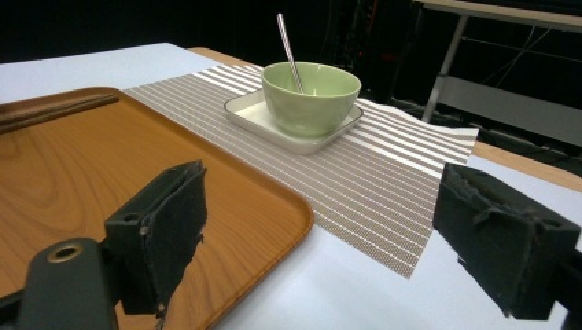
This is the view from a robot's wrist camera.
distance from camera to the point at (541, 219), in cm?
6.3 centimeters
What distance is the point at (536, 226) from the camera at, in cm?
6.2 centimeters
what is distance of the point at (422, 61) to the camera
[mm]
1821 millimeters
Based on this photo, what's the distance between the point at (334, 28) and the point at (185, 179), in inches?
63.3 inches
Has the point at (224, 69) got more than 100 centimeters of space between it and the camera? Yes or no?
no
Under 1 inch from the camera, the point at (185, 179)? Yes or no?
no
